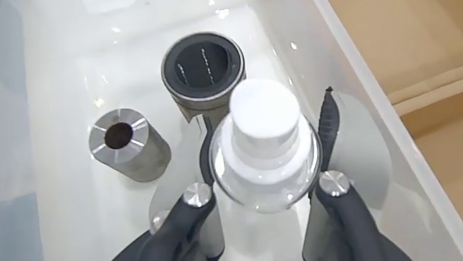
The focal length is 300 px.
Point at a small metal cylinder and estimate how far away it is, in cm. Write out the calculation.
Location: (125, 142)
Endpoints: (116, 171), (145, 118)
Span in the image = √((145 − 116)² + (171 − 118)²) = 60 px
Physical span ≈ 3.9 cm
Depth = focal length × physical span ÷ span in the image = 300 × 3.9 ÷ 60 = 19.5 cm
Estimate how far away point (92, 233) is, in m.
0.215
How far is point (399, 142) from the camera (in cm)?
14.1
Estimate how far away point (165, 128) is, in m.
0.249
